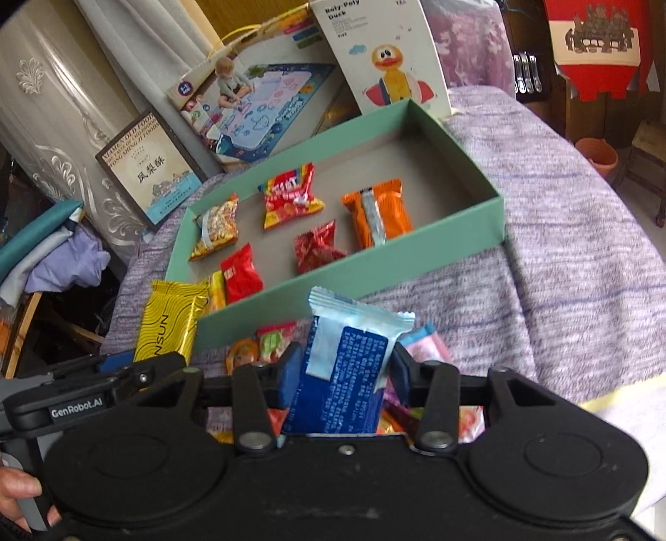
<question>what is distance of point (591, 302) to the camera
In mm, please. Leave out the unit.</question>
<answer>198</answer>
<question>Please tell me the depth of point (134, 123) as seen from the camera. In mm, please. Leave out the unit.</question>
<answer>461</answer>
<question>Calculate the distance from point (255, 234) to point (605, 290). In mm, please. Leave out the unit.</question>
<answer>411</answer>
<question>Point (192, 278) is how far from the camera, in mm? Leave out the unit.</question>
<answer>402</answer>
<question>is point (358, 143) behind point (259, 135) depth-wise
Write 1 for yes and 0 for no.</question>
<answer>0</answer>
